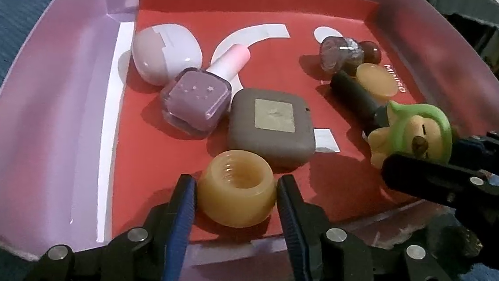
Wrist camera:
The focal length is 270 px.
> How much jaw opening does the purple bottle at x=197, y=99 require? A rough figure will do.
Around 3 centimeters
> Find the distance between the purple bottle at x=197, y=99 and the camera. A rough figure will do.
Around 14 centimeters
